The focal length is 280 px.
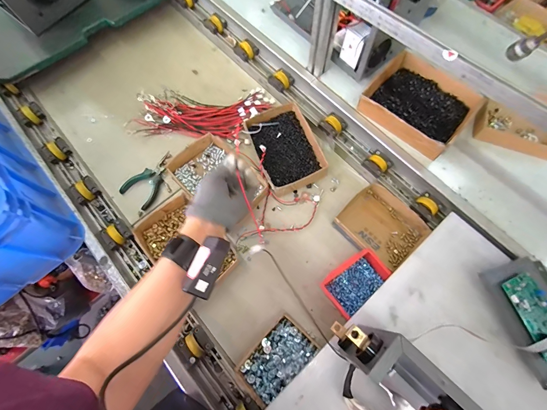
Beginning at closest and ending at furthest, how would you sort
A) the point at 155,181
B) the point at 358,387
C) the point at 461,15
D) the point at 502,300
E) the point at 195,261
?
the point at 195,261 → the point at 358,387 → the point at 502,300 → the point at 155,181 → the point at 461,15

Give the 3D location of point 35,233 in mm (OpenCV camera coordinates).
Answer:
(-418, 50, 499)

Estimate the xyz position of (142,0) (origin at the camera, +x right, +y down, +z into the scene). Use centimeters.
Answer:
(-39.9, -62.1, 86.2)

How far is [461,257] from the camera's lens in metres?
0.575

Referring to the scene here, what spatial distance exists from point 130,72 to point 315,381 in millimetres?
971

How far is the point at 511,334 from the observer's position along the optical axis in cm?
51.0

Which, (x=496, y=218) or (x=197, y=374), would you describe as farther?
(x=496, y=218)

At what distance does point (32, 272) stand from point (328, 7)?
0.783m

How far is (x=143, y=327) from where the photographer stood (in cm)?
31.1

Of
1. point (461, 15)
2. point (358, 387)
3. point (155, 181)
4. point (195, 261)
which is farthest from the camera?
point (461, 15)

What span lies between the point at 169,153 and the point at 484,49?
3.099ft

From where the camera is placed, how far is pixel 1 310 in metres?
0.869

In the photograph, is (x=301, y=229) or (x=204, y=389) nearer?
(x=204, y=389)

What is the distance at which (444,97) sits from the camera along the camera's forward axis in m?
0.682

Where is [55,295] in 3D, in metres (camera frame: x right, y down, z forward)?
(-0.697, 0.290, 0.908)

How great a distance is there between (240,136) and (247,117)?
0.196ft

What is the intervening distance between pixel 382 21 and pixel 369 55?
0.174m

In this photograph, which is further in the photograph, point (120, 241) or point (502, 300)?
point (120, 241)

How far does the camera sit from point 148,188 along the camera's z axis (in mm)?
717

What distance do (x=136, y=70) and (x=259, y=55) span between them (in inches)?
15.41

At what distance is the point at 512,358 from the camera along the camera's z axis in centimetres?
50.7

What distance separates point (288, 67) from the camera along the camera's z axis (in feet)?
2.598

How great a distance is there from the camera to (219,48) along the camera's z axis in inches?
34.58
